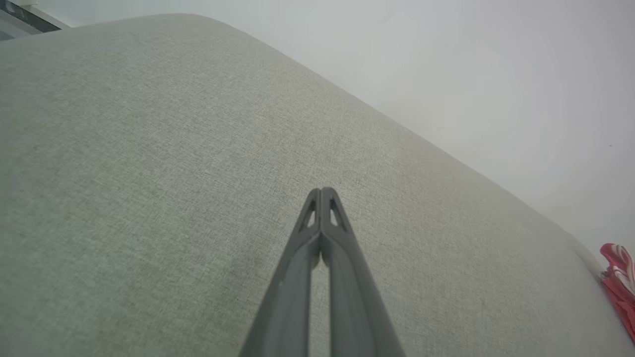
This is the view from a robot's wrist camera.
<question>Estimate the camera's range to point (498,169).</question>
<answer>~654 mm</answer>
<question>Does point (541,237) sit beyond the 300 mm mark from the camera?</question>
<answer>yep</answer>
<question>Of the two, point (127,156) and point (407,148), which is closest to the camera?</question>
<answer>point (127,156)</answer>
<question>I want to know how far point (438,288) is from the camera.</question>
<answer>~207 mm</answer>
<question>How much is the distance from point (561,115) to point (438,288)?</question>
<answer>~634 mm</answer>
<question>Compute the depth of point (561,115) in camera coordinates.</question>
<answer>~541 mm</answer>
